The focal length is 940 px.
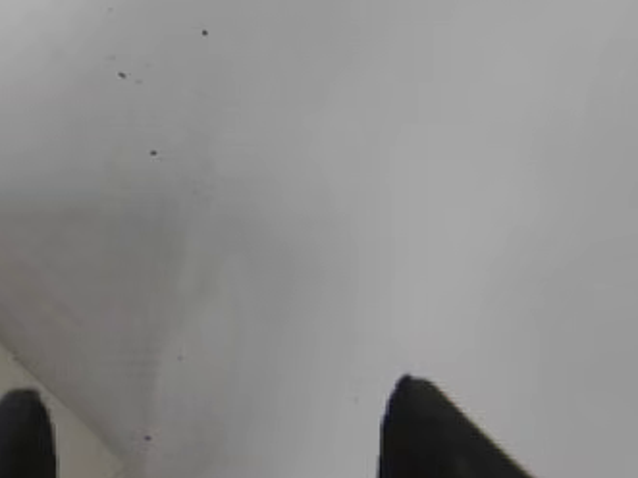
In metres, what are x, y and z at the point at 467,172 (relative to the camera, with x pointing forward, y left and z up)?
(0.305, -0.046, 0.021)

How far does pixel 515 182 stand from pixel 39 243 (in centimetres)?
16.1

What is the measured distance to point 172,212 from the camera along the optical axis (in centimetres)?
31.8

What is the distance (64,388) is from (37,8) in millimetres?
132

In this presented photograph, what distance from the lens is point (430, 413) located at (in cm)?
10.9

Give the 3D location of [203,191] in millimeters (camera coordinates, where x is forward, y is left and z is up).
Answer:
(316, 39, 16)

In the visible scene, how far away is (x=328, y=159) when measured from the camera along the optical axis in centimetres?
31.0

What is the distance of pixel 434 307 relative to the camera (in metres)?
0.31

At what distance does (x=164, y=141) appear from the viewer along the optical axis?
31.7 centimetres

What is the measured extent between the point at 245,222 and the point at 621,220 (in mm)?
117

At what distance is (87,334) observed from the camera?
324 millimetres

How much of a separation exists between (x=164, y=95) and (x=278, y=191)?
51mm

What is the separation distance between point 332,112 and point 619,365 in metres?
0.12

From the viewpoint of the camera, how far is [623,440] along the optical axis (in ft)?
0.99

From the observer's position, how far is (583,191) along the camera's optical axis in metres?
0.30

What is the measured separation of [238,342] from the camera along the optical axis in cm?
31.7

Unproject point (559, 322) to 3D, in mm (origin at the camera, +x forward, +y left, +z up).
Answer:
(303, -74, -26)

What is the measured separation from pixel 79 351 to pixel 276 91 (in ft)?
0.37
